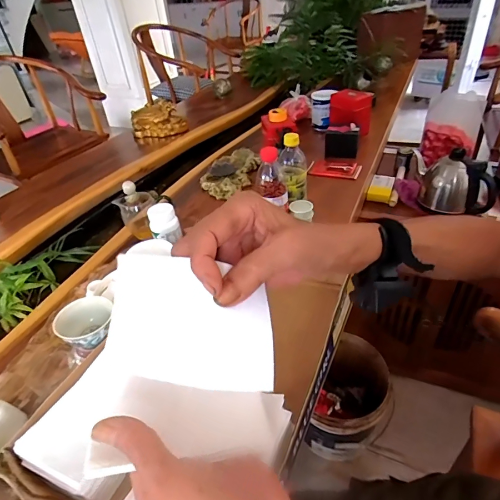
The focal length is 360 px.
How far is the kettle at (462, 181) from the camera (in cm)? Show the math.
Edge pixels: (419, 188), (496, 188)
Actual span ≈ 20.2 cm
Apparent span = 496 − 419 = 77 px
Depth = focal length × actual span ÷ apparent span = 360 × 20.2 ÷ 77 = 94.4 cm
